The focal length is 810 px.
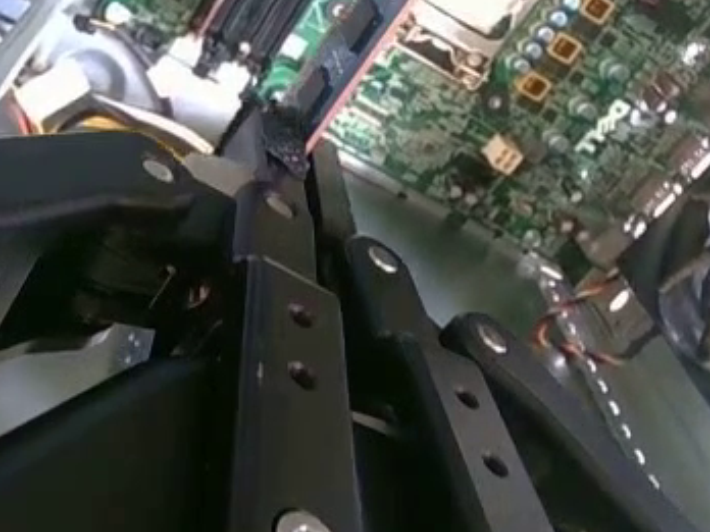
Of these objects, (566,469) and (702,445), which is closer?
(566,469)

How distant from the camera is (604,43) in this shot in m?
0.32

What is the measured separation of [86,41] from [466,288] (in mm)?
180

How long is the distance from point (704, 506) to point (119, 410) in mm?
244

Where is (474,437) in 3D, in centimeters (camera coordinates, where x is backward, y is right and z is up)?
(-8.8, 1.2, -1.8)

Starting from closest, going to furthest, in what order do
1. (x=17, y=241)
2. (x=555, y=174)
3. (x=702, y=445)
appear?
(x=17, y=241) < (x=702, y=445) < (x=555, y=174)

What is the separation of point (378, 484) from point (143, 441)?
2.5 cm

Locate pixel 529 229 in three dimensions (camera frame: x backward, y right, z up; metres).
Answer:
(-0.371, 0.077, 0.017)

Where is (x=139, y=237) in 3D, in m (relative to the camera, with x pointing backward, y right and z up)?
(-0.107, -0.029, 0.004)

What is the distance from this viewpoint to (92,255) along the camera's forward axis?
0.10 metres

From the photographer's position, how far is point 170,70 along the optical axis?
0.31 m

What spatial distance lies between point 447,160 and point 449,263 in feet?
0.14

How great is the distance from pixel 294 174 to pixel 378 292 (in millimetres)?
31

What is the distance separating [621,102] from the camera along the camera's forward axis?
1.117 feet

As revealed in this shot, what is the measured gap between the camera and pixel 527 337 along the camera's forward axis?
0.32 m

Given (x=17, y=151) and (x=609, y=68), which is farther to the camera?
(x=609, y=68)

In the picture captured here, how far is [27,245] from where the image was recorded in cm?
8.9

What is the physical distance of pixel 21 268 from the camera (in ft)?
0.30

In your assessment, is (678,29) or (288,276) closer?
(288,276)

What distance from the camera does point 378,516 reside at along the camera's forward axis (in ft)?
0.27

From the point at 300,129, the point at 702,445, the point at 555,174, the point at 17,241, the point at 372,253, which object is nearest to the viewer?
the point at 17,241

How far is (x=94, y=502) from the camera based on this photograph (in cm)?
6.6

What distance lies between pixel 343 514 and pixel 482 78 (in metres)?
0.27
